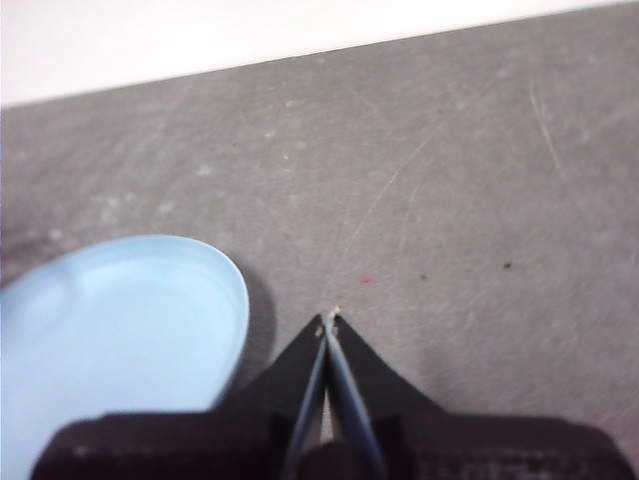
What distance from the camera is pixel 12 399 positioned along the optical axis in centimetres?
26.6

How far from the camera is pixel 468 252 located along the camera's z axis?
30.1 cm

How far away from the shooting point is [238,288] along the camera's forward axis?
0.928 ft

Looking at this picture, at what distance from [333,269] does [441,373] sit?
0.11 m

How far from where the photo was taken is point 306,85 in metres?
0.60

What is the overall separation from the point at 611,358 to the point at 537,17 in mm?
604

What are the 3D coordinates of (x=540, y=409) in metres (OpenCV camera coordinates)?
(0.100, 0.080, 0.212)

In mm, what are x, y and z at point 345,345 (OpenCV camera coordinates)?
(4, 25, 107)

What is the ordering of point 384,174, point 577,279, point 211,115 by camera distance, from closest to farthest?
point 577,279, point 384,174, point 211,115

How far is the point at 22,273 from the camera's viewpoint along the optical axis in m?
0.37

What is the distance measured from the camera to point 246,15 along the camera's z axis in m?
0.69

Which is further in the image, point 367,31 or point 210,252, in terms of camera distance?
point 367,31

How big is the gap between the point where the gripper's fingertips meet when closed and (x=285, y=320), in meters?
0.15

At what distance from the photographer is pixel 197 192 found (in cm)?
42.7

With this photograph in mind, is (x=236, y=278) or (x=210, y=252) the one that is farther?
(x=210, y=252)

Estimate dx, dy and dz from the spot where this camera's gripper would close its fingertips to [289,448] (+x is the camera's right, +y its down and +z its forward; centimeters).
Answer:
(-0.6, 0.8, -6.2)

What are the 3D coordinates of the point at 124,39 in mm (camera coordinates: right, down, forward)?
(-320, -313, 712)

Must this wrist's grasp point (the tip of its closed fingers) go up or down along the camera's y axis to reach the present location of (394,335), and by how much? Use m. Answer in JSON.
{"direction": "down", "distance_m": 0.030}

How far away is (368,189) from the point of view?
0.38 meters

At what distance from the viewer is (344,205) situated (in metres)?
0.37

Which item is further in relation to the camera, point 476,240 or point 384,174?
point 384,174

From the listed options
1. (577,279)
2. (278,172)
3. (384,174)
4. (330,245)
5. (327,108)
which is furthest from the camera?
(327,108)

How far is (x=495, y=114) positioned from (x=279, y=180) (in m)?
0.22

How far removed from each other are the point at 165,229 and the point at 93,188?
5.47 inches

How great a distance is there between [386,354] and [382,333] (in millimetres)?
15

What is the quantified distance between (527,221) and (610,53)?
0.33 m

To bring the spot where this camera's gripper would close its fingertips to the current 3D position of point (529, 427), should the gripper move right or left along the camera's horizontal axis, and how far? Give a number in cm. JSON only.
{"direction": "right", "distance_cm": 2.5}
